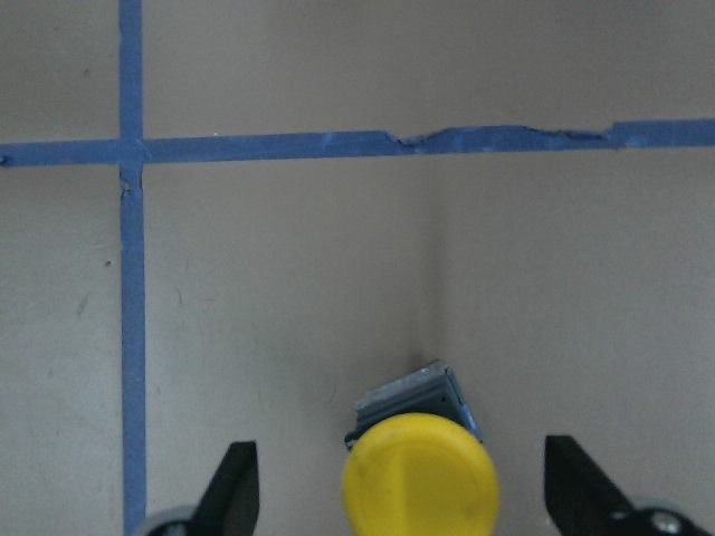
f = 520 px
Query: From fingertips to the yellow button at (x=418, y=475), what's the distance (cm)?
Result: Something like 3.3 centimeters.
